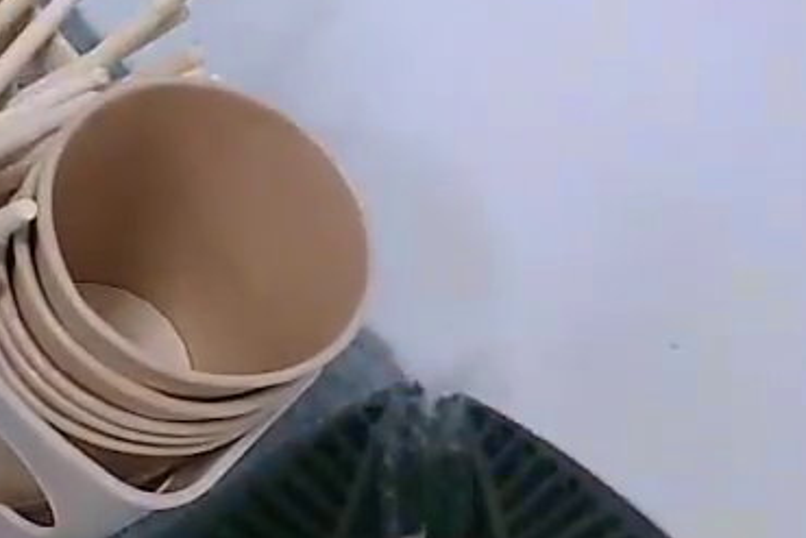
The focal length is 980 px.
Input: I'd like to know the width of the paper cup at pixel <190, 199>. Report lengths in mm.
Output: I'd say 74 mm.
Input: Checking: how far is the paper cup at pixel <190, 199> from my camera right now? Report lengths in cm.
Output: I'd say 26 cm.
